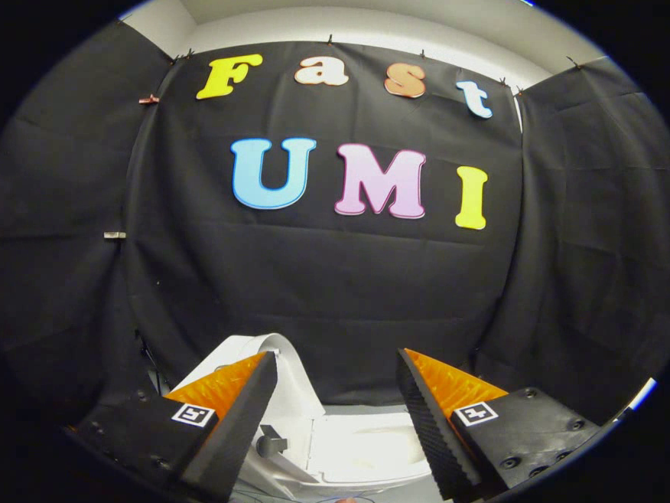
Q1. depth from camera for the spot at pixel [192, 144]
No need to be exact.
A1. 84 centimeters.

Q2. Tell me how far into the scene the spot at pixel [326, 203] sits, measured from the camera. No need to be exact.
A2. Its depth is about 92 centimeters.

Q3. Range to the spot at pixel [257, 181]? No need to be exact.
A3. Roughly 89 centimeters from the viewpoint.

Q4. What distance is there between the spot at pixel [326, 203] and the spot at pixel [517, 122]? No need to be exact.
A4. Around 121 centimeters.

Q5. What's the depth of the spot at pixel [176, 116] in this frame? No need to be exact.
A5. Roughly 82 centimeters.

Q6. Distance from the spot at pixel [176, 116] to the spot at pixel [407, 169]? No need to be exact.
A6. 109 centimeters

